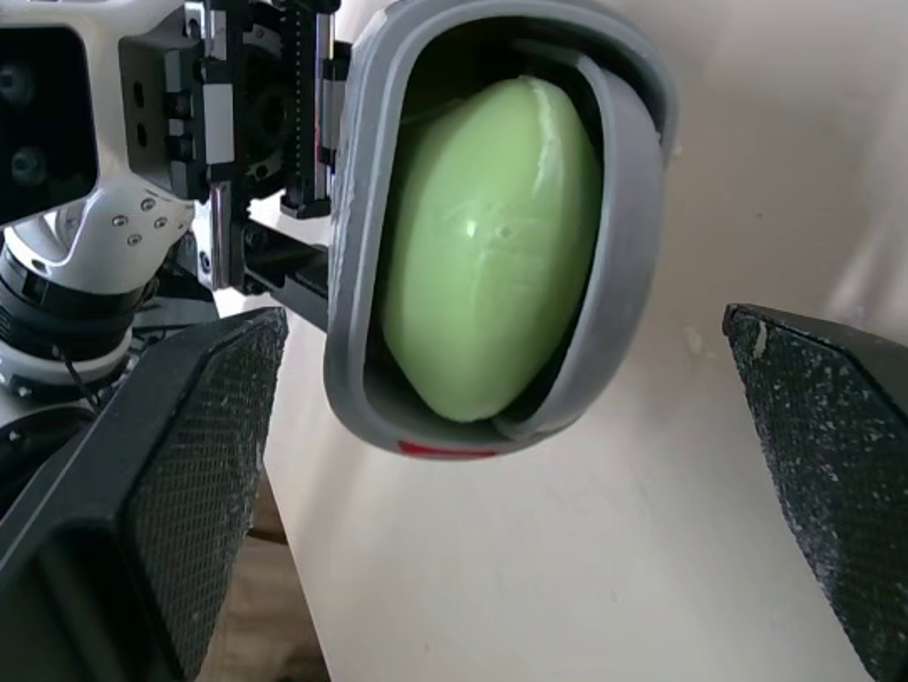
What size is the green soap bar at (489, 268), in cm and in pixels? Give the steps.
Real span ~ 4.3 cm
Endpoints: (477, 419), (504, 82)
Span in the image = sqrt((504 - 477)**2 + (419 - 82)**2) = 338 px
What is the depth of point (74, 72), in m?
0.16
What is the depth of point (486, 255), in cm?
7.5
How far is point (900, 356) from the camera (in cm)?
7.3
